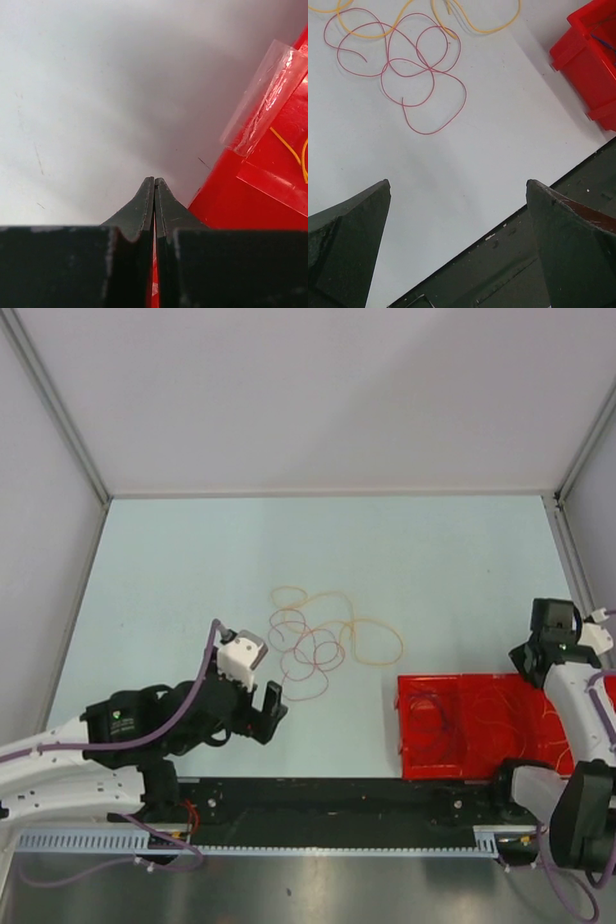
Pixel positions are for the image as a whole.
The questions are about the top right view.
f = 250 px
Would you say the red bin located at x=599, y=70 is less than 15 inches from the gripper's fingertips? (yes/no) yes
